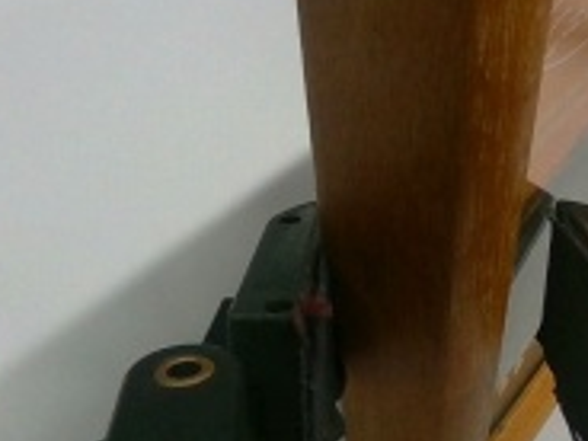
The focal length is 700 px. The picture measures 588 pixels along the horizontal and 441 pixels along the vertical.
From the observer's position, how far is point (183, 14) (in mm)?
250

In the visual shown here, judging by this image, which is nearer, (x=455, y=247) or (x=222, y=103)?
(x=455, y=247)

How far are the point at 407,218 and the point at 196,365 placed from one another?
0.026m

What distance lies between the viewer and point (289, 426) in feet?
0.249

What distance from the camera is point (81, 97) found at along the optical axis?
219mm

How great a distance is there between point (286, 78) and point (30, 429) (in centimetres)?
13.3

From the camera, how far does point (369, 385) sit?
0.294 feet

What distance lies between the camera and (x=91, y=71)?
0.227 metres

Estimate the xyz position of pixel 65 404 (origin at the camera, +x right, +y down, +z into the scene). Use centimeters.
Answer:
(-4.9, 4.0, 15.5)

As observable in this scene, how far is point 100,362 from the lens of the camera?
162mm

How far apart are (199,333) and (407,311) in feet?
0.322

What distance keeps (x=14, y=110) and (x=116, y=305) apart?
7.7 cm

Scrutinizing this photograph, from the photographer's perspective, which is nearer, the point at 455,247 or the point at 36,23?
the point at 455,247

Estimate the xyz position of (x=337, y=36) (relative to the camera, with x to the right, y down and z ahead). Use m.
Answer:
(0.004, -0.017, 0.064)

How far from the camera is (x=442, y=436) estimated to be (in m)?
0.086

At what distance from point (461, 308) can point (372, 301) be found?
1.2 cm

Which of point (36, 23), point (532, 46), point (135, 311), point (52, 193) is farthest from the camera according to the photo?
point (36, 23)

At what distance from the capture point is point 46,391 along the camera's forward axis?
0.515ft

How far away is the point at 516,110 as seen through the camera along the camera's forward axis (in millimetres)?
62

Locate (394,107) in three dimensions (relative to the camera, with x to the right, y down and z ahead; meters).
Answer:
(0.009, -0.011, 0.064)

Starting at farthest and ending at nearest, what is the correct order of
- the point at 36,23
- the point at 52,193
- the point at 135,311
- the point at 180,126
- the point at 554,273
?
the point at 36,23 → the point at 180,126 → the point at 52,193 → the point at 135,311 → the point at 554,273

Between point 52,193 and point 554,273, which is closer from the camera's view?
point 554,273
